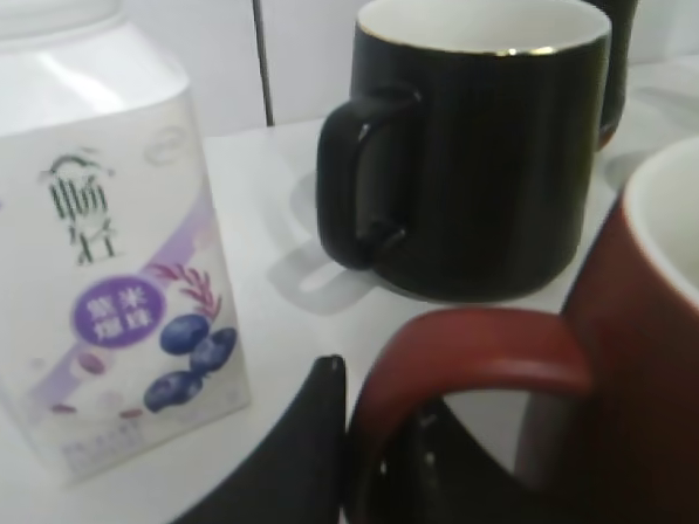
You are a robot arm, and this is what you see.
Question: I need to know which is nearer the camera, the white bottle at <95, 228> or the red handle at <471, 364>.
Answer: The red handle, I think.

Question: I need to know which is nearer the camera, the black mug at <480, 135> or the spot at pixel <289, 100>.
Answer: The black mug at <480, 135>, I think.

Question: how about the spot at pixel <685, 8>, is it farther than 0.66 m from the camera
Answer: no

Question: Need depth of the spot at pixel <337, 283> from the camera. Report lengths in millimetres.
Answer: Close to 216 mm.

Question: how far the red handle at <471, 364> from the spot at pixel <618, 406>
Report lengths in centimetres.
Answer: Estimated: 2.1 cm.

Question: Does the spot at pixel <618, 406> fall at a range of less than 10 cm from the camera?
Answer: yes

